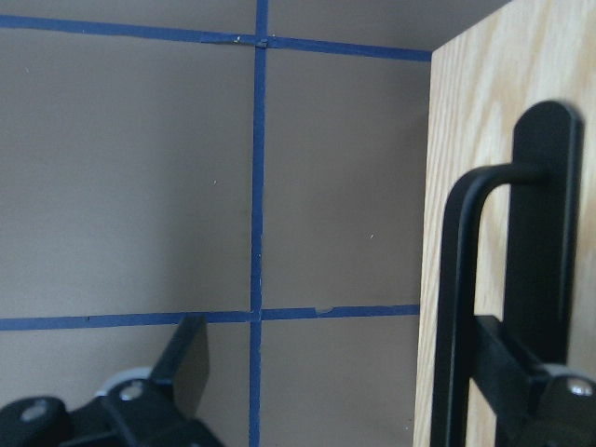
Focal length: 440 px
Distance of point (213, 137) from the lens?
36.6 centimeters
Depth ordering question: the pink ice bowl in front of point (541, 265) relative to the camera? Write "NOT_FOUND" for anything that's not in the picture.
NOT_FOUND
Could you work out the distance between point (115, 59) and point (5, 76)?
8.3 centimeters
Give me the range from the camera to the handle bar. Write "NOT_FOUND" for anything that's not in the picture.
13.9 centimeters
